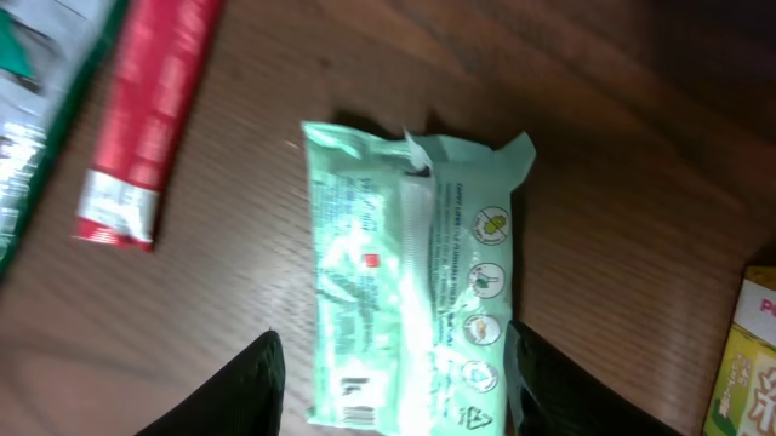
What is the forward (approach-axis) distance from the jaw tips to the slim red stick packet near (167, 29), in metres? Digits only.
0.099
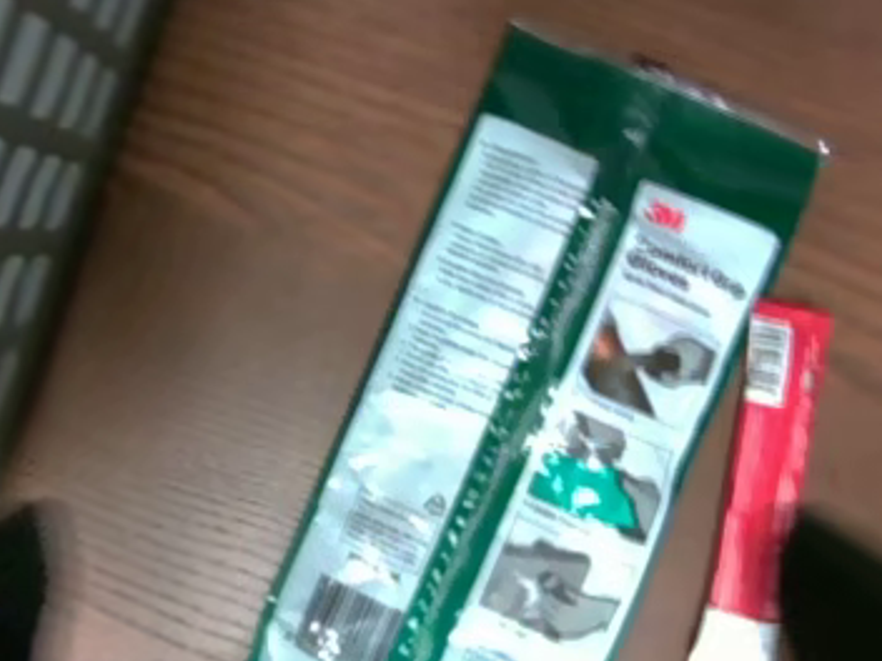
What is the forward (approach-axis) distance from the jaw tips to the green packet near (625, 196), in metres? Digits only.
0.233
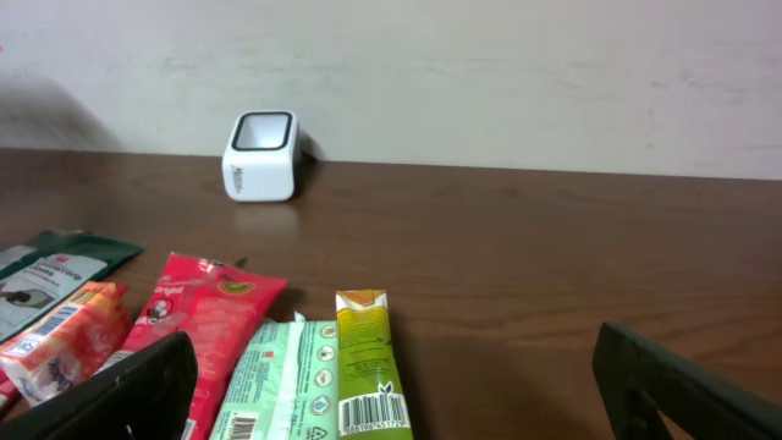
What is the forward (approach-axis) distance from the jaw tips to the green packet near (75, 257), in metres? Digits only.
0.271
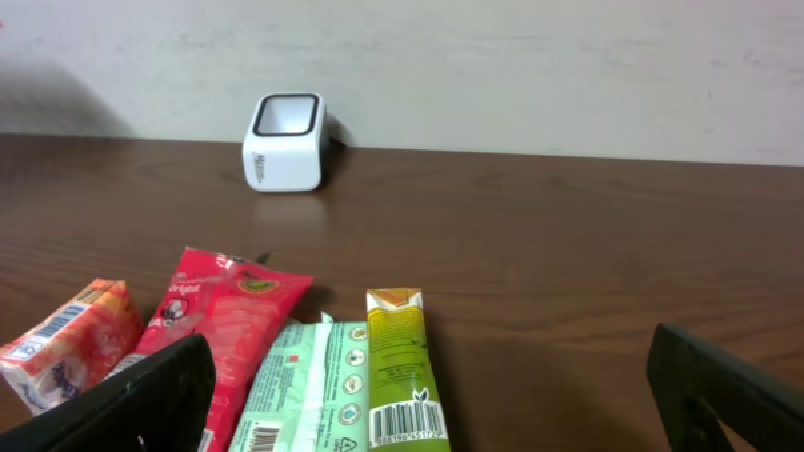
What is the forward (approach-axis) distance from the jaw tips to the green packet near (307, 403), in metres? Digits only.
0.107
